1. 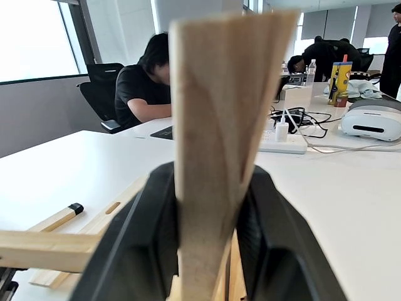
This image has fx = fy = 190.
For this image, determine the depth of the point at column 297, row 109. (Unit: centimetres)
72.2
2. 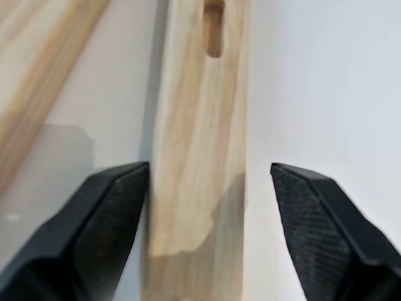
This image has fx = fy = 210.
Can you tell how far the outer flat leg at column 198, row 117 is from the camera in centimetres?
9.6
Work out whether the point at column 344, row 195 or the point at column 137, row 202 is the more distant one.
point at column 137, row 202
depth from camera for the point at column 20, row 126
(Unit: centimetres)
8.3
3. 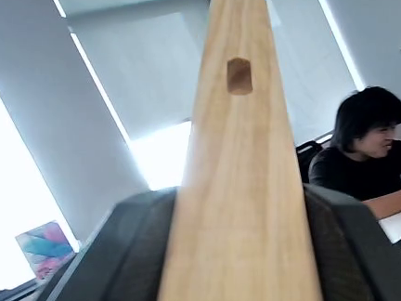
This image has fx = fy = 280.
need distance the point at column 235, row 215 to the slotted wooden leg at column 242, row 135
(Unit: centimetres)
2.8
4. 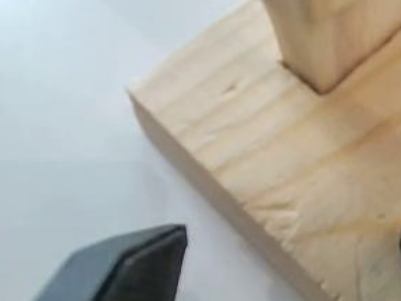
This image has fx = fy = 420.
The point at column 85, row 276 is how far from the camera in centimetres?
7.0
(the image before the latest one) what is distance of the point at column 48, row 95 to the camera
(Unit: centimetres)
155.2
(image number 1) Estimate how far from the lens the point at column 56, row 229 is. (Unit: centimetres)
28.4
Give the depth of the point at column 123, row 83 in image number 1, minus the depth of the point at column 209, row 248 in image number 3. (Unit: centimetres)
92.9
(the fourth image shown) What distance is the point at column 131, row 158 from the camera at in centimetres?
13.9
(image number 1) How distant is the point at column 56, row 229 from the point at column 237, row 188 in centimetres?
33.6
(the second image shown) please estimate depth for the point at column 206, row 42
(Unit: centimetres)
11.0
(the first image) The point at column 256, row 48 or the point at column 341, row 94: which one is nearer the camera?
point at column 256, row 48
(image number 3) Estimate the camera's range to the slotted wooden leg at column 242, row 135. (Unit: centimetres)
9.1
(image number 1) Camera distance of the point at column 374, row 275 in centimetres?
19.5
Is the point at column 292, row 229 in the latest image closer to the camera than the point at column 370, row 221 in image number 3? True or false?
false
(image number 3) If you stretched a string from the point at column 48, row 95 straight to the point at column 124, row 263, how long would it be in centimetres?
168.7
